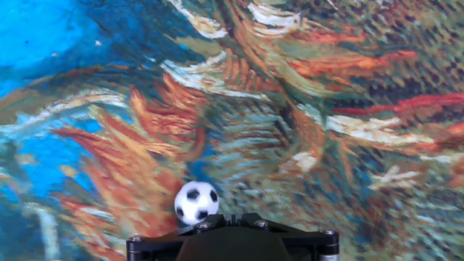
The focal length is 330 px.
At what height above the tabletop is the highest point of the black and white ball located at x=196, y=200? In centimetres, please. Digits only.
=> 2.8
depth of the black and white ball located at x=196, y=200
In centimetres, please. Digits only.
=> 26.1
